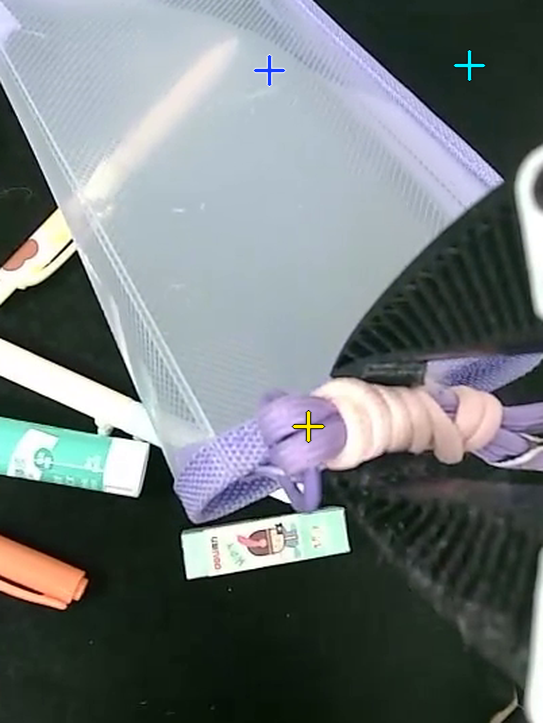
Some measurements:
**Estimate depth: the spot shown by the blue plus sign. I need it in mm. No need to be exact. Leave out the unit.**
245

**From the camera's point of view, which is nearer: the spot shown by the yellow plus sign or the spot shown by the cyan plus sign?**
spot shown by the yellow plus sign

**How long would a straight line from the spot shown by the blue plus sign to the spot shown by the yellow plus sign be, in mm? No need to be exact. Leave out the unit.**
184

